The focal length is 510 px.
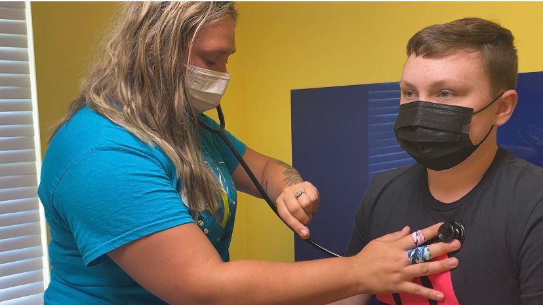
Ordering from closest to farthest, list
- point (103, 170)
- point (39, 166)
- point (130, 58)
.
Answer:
point (103, 170) < point (130, 58) < point (39, 166)

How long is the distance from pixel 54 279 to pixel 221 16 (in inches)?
29.8

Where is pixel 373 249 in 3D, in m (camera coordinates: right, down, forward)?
(0.21, 0.20, 1.04)

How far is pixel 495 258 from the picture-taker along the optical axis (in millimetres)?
1022

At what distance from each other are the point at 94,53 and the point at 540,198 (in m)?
1.14

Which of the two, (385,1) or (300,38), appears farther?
(300,38)

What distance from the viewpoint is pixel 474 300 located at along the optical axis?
1041 millimetres

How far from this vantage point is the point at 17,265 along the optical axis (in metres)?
2.04

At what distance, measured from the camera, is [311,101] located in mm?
1947

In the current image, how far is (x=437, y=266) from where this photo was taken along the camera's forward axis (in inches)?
40.7

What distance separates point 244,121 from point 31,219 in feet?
3.30

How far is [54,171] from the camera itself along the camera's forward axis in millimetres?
1044

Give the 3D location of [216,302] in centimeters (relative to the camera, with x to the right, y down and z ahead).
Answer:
(-11, 29, 98)

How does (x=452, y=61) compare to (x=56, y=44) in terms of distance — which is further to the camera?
(x=56, y=44)

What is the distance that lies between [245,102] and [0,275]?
4.12 ft

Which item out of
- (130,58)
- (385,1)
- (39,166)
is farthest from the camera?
(39,166)

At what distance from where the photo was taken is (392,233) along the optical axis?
1.18 metres

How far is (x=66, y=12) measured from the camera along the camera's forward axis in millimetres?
1991

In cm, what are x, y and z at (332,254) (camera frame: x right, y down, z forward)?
(15, 25, 125)

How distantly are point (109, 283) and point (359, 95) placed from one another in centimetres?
103

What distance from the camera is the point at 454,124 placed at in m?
1.05

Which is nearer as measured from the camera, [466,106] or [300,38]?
[466,106]

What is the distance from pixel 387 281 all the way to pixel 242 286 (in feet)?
0.96
